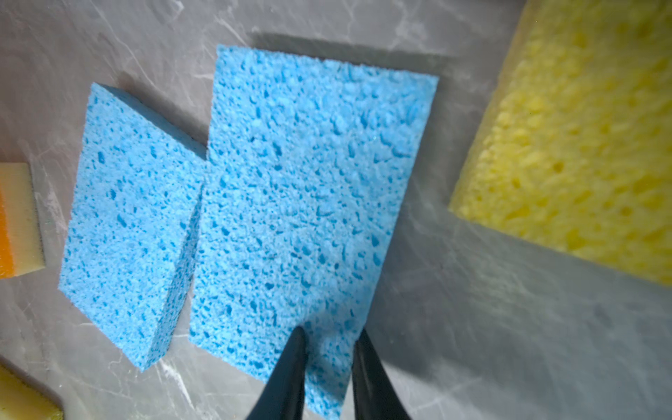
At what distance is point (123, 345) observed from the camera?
0.430ft

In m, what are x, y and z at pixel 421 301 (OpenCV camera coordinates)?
(0.036, 0.036, 0.091)

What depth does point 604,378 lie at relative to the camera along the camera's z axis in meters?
0.08

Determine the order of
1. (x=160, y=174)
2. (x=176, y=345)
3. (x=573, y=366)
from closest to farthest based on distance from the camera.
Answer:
(x=573, y=366)
(x=160, y=174)
(x=176, y=345)

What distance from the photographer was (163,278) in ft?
0.37

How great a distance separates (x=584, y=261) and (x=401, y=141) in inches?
2.68

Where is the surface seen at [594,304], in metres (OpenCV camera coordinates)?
(0.085, 0.030, 0.075)

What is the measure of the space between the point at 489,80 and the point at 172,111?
134 millimetres

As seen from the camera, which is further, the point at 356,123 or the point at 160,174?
the point at 160,174

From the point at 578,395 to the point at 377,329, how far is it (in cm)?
6.7

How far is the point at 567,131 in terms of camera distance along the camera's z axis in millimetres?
58

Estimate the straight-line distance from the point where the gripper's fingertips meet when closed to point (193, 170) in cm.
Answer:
8.4

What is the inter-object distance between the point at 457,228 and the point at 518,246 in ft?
0.06

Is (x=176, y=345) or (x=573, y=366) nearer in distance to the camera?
(x=573, y=366)

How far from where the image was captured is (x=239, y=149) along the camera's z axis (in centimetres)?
8.8

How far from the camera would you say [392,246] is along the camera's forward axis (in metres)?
0.09

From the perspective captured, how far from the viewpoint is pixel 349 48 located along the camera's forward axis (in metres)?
0.09

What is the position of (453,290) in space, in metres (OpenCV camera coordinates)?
(0.046, 0.030, 0.087)

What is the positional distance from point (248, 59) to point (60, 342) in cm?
24.7

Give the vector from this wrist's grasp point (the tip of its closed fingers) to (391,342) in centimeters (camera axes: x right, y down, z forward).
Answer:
(2.7, 0.3, 0.3)

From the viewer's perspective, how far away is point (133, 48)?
117 millimetres

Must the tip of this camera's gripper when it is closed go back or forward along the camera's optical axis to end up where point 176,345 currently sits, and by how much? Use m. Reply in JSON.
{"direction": "forward", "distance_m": 0.044}

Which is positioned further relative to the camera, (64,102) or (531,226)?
(64,102)

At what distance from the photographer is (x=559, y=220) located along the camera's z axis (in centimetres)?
6.1

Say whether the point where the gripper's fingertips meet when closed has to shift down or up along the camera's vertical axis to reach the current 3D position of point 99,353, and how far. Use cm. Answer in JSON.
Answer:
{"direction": "down", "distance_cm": 4.8}

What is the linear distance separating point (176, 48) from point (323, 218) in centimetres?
10.3

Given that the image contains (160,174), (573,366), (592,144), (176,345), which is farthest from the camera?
(176,345)
